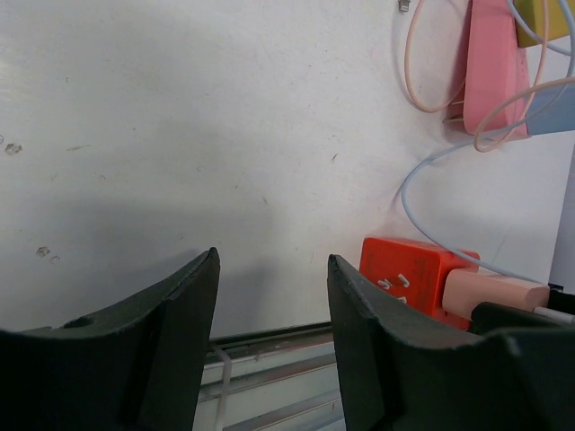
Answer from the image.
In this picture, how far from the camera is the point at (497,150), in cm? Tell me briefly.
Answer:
It's roughly 38.1 cm from the lens.
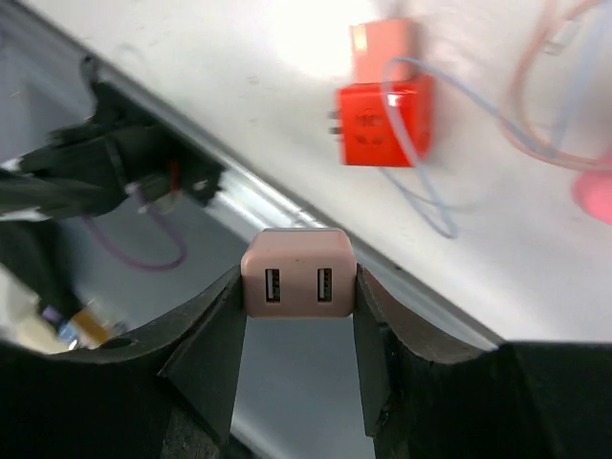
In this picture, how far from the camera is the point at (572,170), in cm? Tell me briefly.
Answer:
It's roughly 28.1 cm from the lens.
